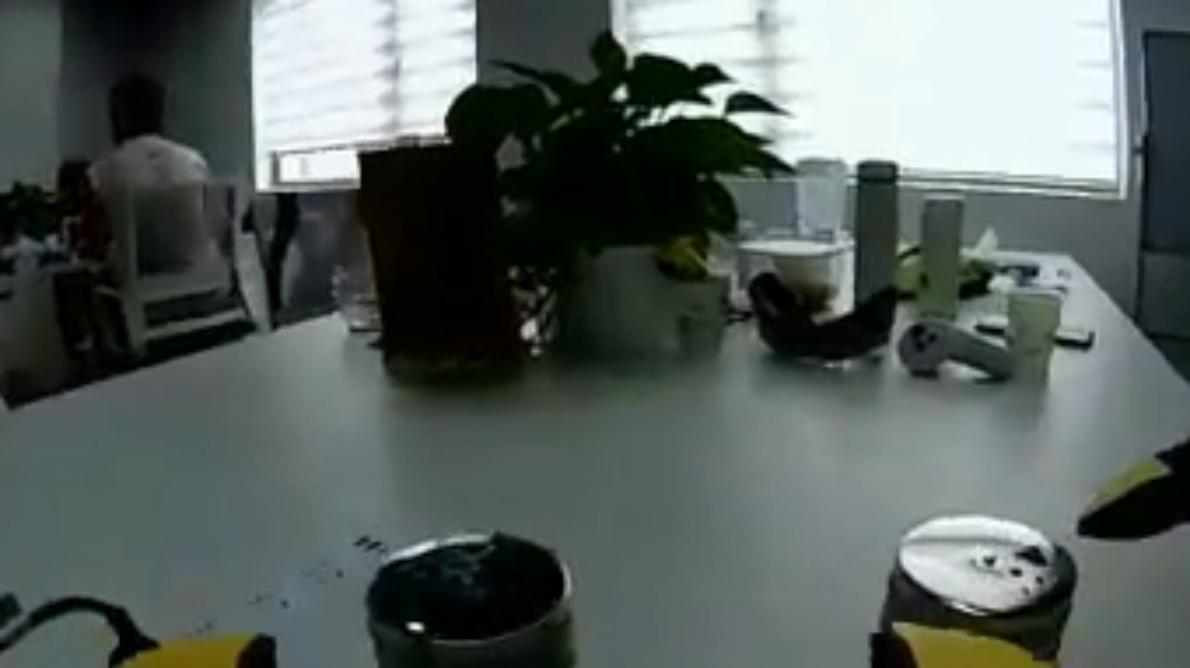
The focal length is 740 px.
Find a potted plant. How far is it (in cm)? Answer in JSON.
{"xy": [614, 159], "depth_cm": 77.4}
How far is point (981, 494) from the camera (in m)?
0.448
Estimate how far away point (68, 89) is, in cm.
395.2
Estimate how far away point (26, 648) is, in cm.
28.4
